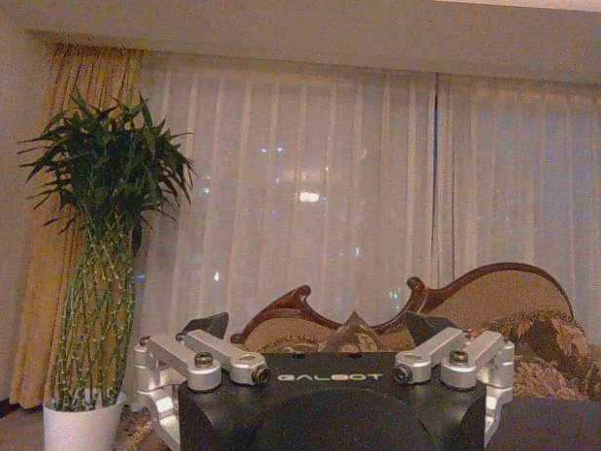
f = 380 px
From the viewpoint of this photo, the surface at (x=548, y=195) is 269 cm away.
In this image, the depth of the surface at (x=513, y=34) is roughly 205 cm.
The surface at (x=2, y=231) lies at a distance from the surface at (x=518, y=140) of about 340 cm.
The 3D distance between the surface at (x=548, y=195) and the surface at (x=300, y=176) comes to 175 cm.
